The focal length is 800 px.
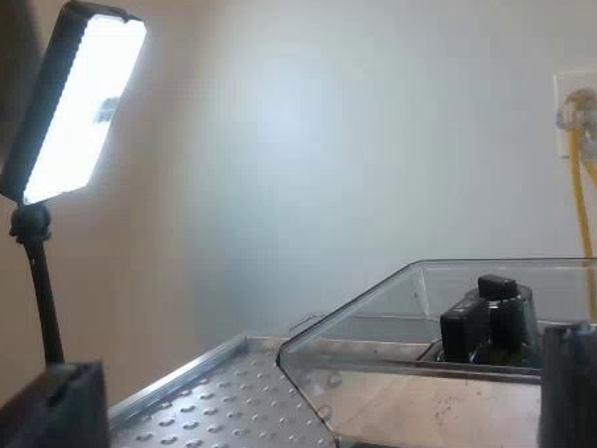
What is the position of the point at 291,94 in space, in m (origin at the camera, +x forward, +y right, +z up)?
(1.305, -0.012, 0.210)

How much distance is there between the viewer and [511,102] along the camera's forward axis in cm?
113.4

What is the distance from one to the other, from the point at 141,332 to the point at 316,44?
661 mm

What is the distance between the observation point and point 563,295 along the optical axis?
431 mm

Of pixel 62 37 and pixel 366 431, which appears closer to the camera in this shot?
pixel 366 431

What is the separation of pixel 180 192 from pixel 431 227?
1.567 feet

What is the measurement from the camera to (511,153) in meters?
1.146

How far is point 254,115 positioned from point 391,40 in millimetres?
273

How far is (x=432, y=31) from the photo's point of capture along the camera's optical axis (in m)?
1.172

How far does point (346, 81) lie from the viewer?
125.2cm

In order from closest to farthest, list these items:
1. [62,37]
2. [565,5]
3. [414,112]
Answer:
[62,37] → [565,5] → [414,112]

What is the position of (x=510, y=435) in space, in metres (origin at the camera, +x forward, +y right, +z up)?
(0.312, 0.082, -0.082)

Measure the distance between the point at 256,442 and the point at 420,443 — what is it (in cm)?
10.1

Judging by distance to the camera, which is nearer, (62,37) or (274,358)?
(274,358)

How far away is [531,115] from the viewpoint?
112.4cm

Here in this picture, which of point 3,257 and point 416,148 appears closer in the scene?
point 416,148

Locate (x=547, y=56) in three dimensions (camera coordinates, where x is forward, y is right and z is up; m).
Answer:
(1.100, 0.339, 0.229)

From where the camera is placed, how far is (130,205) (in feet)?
4.987

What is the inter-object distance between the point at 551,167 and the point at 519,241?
0.380 feet

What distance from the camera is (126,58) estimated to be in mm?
974

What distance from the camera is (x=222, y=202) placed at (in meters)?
1.412

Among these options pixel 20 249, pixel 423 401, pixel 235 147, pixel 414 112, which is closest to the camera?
pixel 423 401

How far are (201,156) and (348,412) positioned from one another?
110.2cm
